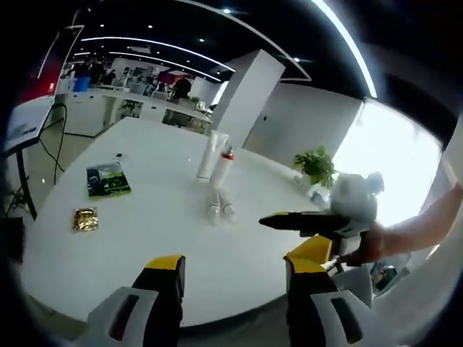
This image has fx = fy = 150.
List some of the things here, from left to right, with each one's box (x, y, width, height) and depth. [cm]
- white squeeze tube: [197, 131, 32, 48], 43.3 cm
- white bottle: [210, 146, 24, 43], 49.4 cm
- green potted plant: [293, 146, 43, 45], 102.3 cm

